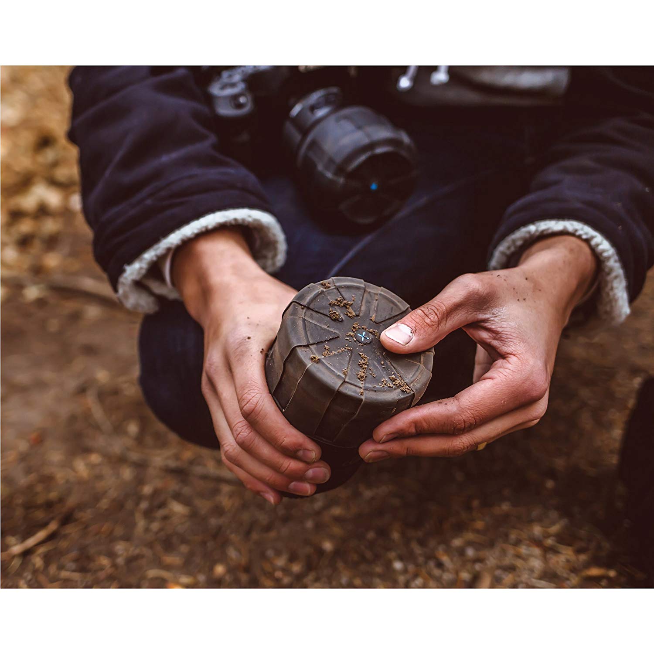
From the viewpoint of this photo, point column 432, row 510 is 94.6 cm away.
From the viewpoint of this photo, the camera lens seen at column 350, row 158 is 81.8 cm away.
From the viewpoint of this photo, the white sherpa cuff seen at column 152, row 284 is 85.2 cm away.
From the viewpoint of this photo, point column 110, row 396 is 110.5 cm away.
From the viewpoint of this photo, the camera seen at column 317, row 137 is 84.3 cm away.
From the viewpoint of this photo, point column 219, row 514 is 96.2 cm away.
